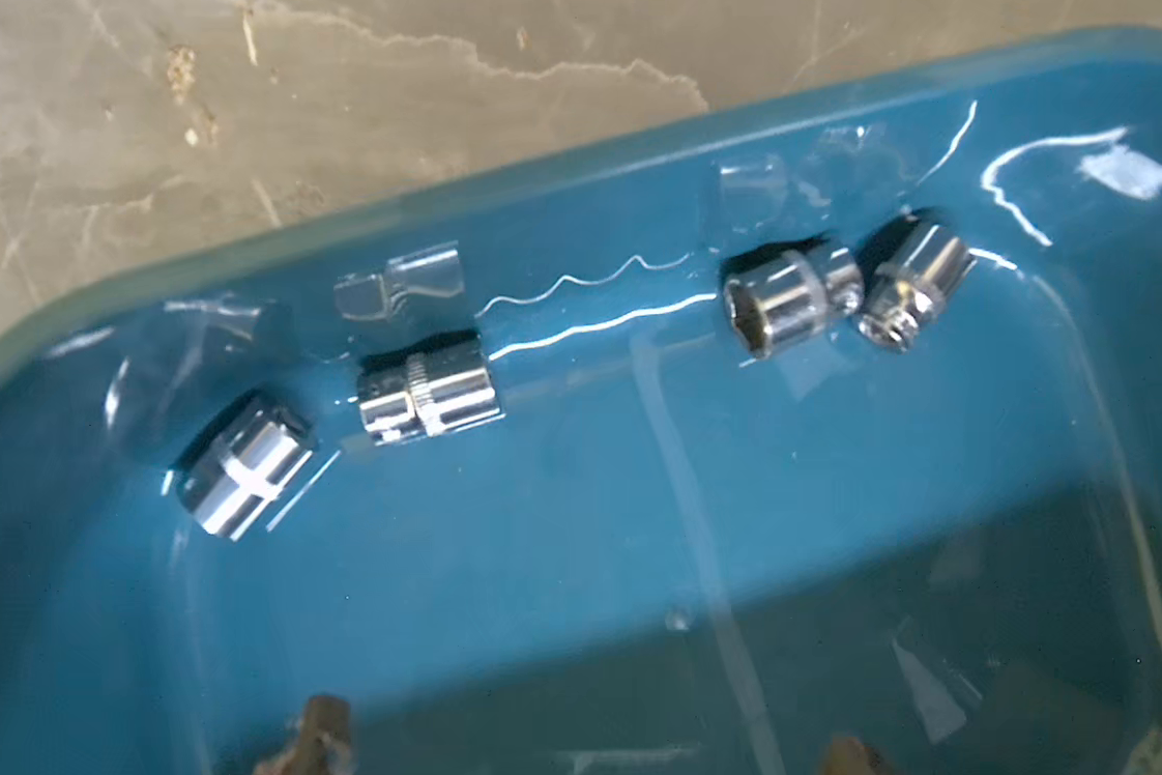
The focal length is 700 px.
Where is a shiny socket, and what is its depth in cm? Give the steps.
Pixel: (804, 290)
Edge pixels: (731, 325), (856, 264)
Apparent size = √((856 - 731)² + (325 - 264)²) = 139 px
Actual size ≈ 3.1 cm
Distance from the camera = focal length × actual size / apparent size = 700 × 3.1 / 139 = 15.6 cm
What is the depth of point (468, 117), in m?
0.153
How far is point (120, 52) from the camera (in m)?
0.145
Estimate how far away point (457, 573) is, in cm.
16.8
